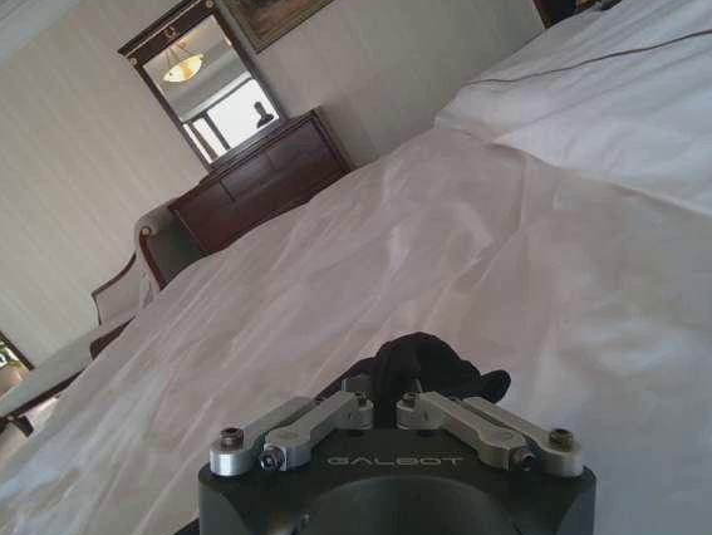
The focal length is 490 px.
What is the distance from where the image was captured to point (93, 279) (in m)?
3.916

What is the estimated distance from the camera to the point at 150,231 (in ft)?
9.924

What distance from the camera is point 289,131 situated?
305.5 cm

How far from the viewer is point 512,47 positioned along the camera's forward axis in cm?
330.1

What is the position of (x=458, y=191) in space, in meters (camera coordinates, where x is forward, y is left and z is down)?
(0.788, -0.164, -0.121)

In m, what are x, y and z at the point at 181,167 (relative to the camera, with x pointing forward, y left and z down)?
(3.620, 1.288, -0.737)

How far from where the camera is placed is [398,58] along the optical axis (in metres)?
3.359

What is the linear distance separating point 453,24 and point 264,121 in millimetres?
1442

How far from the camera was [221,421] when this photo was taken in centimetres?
55.6

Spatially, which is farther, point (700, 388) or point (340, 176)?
point (340, 176)

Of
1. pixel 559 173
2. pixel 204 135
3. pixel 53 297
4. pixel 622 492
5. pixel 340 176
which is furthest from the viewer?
pixel 53 297

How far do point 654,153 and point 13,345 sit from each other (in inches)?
193.61

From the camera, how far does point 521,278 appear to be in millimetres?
438

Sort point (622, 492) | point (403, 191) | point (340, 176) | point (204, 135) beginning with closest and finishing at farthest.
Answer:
point (622, 492), point (403, 191), point (340, 176), point (204, 135)

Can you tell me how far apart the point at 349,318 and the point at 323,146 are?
2590mm

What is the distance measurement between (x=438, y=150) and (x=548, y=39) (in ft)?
1.463

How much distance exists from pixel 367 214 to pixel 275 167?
224.9 cm

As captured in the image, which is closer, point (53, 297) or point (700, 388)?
point (700, 388)

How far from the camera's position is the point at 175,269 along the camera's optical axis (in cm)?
326.3

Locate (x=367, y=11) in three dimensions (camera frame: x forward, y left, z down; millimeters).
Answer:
(3265, -75, -1698)

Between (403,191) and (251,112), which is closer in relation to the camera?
(403,191)

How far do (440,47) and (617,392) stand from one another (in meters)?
3.450

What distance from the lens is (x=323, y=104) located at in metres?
3.469
